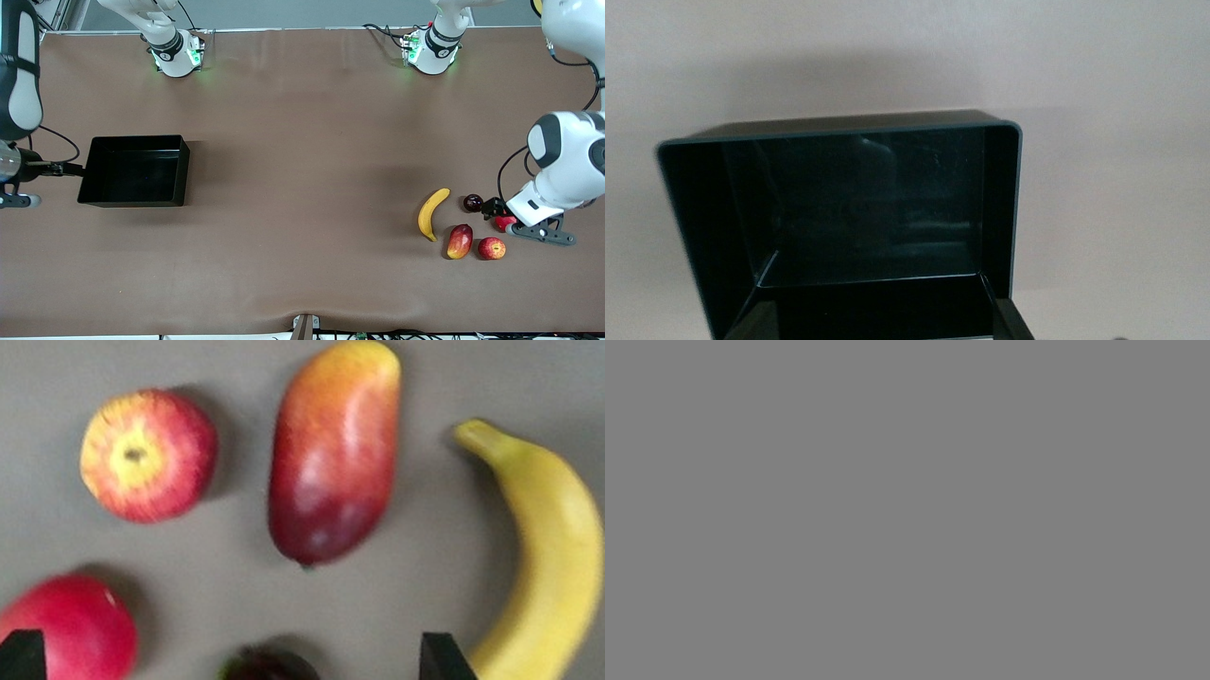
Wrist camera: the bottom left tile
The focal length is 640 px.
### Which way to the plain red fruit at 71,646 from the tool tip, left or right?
left

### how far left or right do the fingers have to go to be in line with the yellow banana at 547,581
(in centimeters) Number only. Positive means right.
15.2

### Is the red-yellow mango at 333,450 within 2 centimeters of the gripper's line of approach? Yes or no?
no

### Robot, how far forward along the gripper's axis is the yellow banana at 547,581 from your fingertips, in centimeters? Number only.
16.0

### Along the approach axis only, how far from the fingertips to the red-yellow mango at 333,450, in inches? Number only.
6.0

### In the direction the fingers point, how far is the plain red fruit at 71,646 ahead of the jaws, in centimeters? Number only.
15.7

